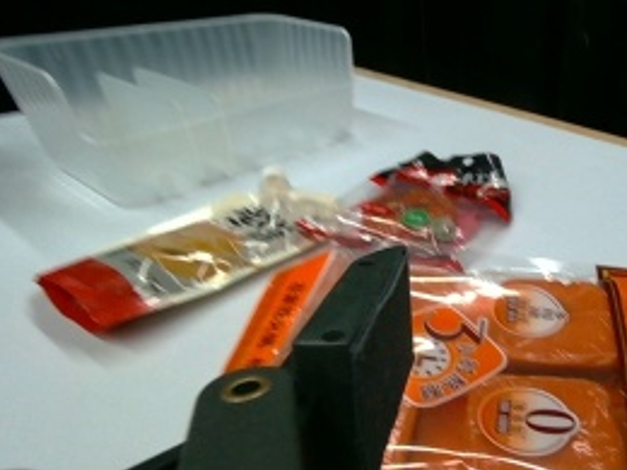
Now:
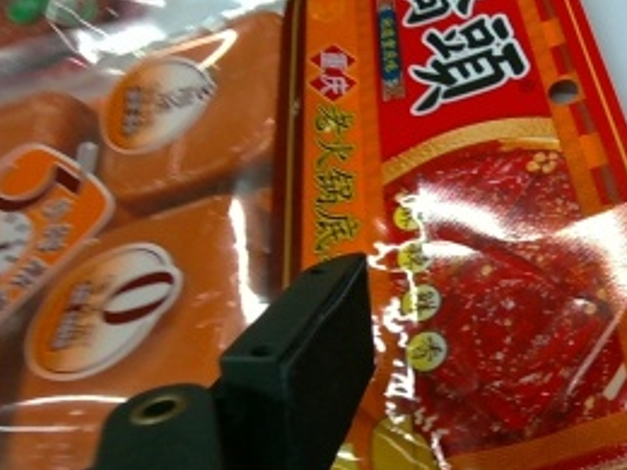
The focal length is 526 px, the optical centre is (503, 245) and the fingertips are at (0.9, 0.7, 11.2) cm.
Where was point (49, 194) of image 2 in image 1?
[459, 338]
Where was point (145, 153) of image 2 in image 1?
[525, 337]
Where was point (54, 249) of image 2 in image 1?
[468, 372]
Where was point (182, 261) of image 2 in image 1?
[575, 410]
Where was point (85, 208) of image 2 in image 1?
[487, 355]
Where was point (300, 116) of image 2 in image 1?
out of view
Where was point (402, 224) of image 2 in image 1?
out of view
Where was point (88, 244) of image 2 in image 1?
[497, 378]
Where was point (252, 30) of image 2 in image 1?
[588, 292]
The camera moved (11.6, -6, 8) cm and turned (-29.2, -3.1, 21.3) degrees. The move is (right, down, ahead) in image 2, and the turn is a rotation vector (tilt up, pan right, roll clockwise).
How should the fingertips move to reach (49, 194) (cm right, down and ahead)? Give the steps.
In image 1: (459, 338)
Lens distortion: small
Without the rotation = (459, 338) rotated by (29.2, 3.1, -21.3) degrees = (473, 74)
Parallax in x = 473 - 49 = 424 px
Pixels from centre = 473 - 503 = -30 px
Depth = (focal length × move right - pixels from centre × move ahead) / parallax = (526 × 11.6 - (-30) × 8) / 424 = (6101.6 - (-240)) / 424 = 6341.6 / 424 = 15.0 cm
Right of the camera ≈ -13.1 cm
Down from the camera ≈ -1.5 cm
From the fingertips = (right, down, depth) - fingertips = (-13.1, -1.5, 15.0) - (0.9, 0.7, 11.2) = (-14.0, -2.2, 3.8) cm
Between the fingers? no
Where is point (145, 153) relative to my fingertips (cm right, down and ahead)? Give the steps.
In image 1: (525, 337)
Lens distortion: small
Without the rotation = (525, 337) rotated by (29.2, 3.1, -21.3) degrees = (537, 46)
Parallax in x = 537 - 145 = 392 px
Pixels from centre = 537 - 503 = 34 px
Depth = (focal length × move right - pixels from centre × move ahead) / parallax = (526 × 11.6 - 34 × 8) / 392 = (6101.6 - 272) / 392 = 5829.6 / 392 = 14.9 cm
Right of the camera = (x - centre x) × depth / focal length = (145 - 503) × 14.9 / 526 = -10.1 cm
Down from the camera = (y - centre y) × depth / focal length = (153 - 245) × 14.9 / 526 = -2.6 cm
From the fingertips = (right, down, depth) - fingertips = (-10.1, -2.6, 14.9) - (0.9, 0.7, 11.2) = (-11.0, -3.3, 3.7) cm
Between the fingers? no
